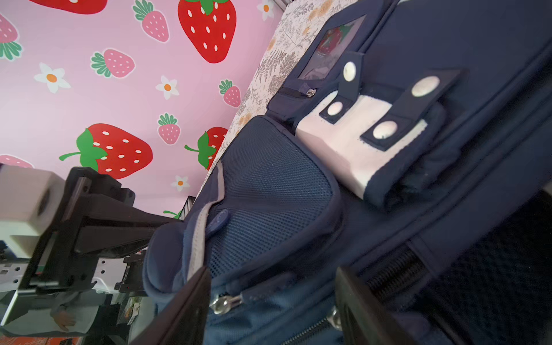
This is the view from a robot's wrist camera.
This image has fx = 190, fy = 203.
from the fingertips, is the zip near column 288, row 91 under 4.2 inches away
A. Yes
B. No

B.

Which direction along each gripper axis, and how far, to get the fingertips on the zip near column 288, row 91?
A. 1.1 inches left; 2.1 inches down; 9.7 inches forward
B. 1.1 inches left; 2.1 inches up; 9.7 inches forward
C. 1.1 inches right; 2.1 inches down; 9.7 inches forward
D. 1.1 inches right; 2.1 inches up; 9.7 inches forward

D.

